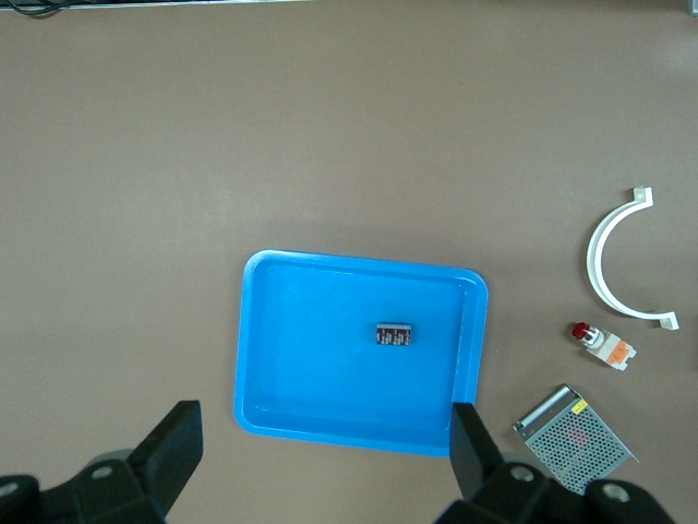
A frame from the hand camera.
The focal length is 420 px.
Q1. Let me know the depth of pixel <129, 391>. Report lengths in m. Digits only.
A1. 0.627

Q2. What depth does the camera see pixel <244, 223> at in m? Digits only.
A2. 0.602

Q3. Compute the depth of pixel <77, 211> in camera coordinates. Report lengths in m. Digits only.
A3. 0.609

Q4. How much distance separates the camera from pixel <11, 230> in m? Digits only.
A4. 0.615

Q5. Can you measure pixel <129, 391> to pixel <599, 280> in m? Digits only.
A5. 0.691

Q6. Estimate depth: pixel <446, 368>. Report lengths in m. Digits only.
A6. 0.605

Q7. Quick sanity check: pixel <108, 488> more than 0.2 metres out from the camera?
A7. No.

